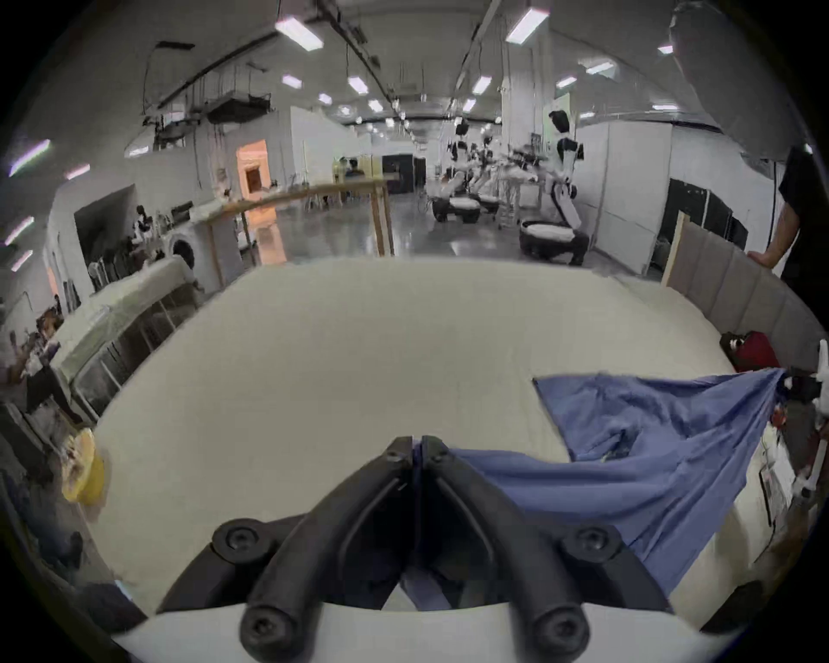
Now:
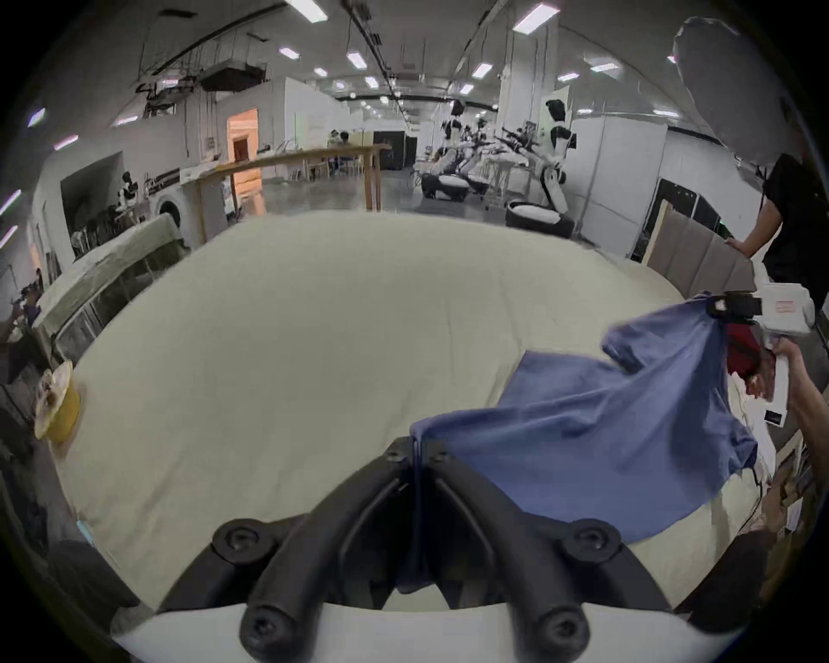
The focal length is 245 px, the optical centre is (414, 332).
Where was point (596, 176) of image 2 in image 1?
[606, 184]
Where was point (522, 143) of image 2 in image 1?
[529, 161]
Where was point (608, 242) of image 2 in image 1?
[624, 253]
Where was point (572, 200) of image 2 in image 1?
[585, 212]
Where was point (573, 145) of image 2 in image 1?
[580, 156]
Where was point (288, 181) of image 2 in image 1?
[301, 210]
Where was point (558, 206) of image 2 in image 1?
[571, 221]
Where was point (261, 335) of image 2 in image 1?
[272, 420]
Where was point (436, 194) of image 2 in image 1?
[448, 218]
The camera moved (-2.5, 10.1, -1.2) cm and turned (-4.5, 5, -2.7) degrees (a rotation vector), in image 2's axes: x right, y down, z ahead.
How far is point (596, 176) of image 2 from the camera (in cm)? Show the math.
In image 1: (606, 184)
Lens distortion: too large to triangulate
Depth ≈ 215.8 cm
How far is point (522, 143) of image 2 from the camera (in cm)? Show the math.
In image 1: (529, 161)
Lens distortion: too large to triangulate
Depth ≈ 160.7 cm
